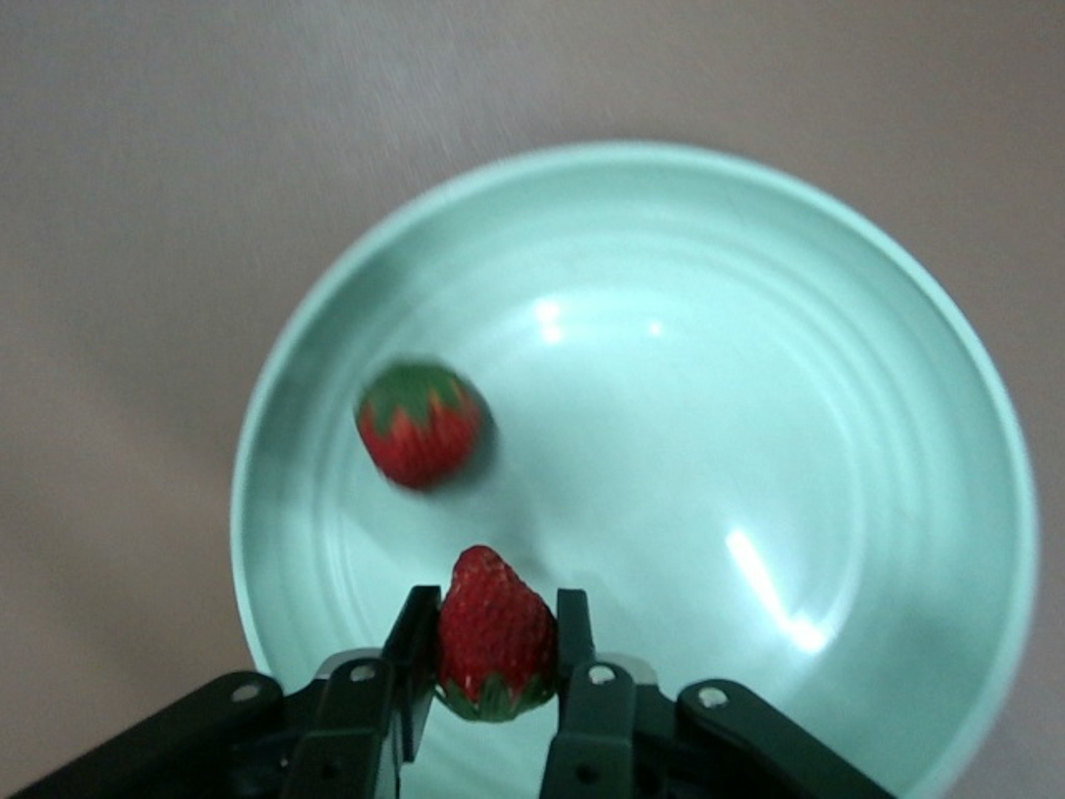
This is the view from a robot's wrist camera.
[INFO] deeper of the plate at (x=759, y=445) and the strawberry at (x=496, y=631): The plate
[INFO] the strawberry at (x=496, y=631) tip-to-tip length: 1.4 in
[INFO] gripper opening for the strawberry at (x=496, y=631): 1.0 in
